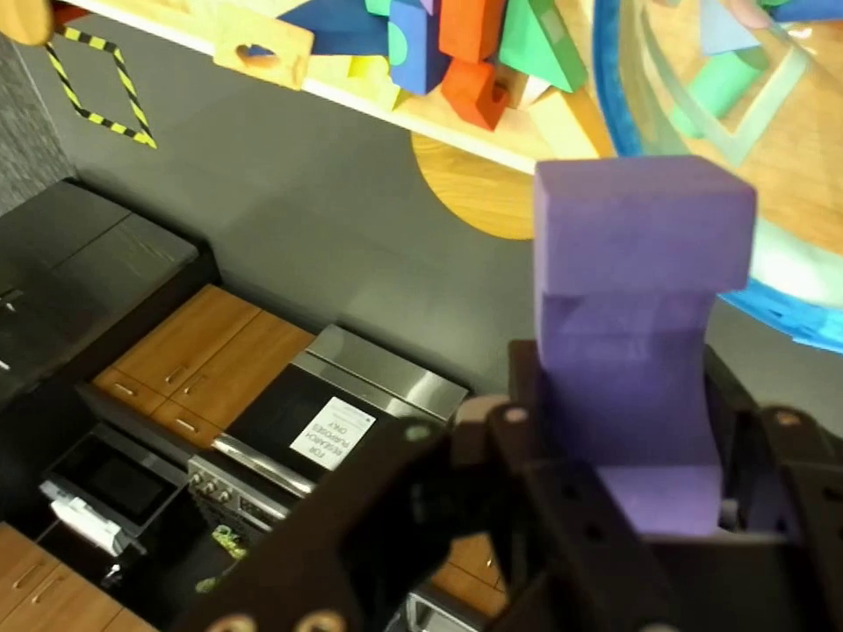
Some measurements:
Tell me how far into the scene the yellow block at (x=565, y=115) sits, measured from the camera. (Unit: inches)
22.5 inches
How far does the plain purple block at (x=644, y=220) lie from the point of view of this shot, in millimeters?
120 millimeters
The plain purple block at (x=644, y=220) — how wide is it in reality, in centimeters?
4.2 centimeters
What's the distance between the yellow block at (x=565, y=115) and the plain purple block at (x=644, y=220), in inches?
18.9 inches
